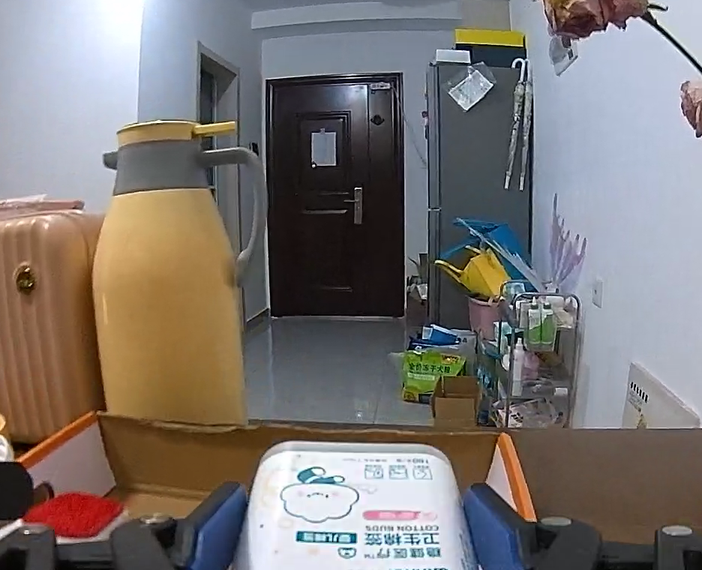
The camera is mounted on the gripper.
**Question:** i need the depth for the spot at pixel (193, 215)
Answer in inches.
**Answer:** 18.7

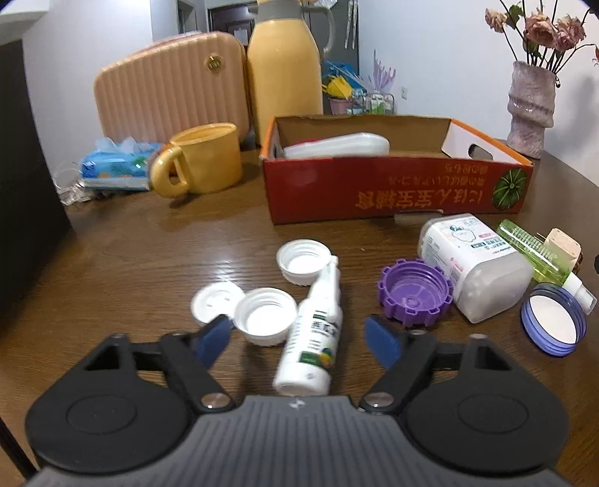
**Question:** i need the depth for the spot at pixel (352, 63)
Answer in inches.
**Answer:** 97.3

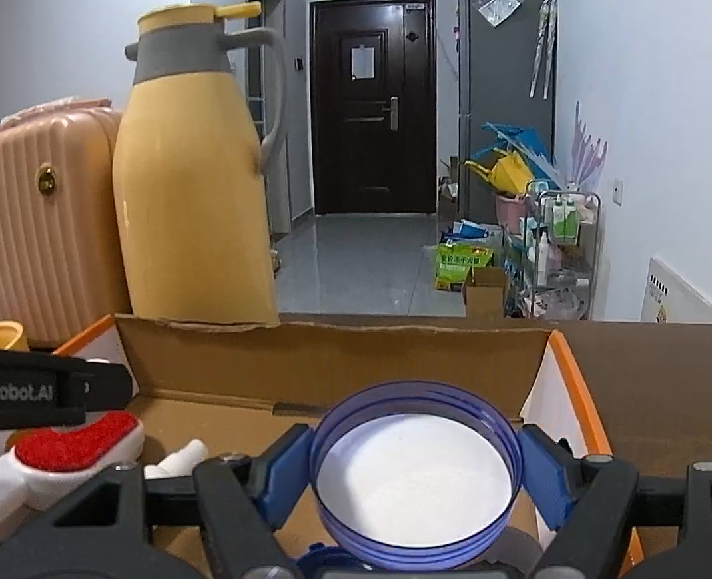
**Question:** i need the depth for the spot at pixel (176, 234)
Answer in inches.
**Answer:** 15.2

